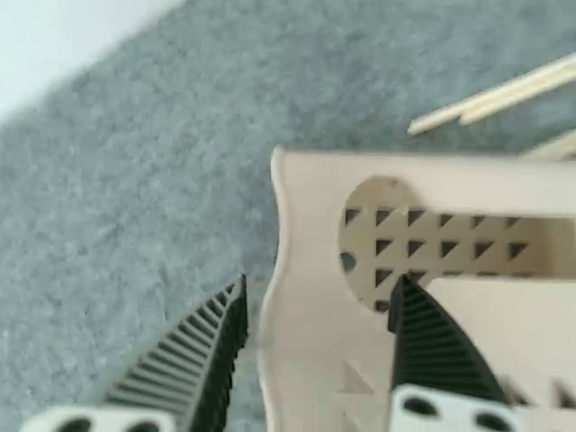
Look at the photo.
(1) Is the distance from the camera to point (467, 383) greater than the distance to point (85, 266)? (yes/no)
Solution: no
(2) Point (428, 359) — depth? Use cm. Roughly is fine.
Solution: about 9 cm
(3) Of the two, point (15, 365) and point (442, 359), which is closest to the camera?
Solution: point (442, 359)
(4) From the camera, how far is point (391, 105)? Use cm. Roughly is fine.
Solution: about 21 cm
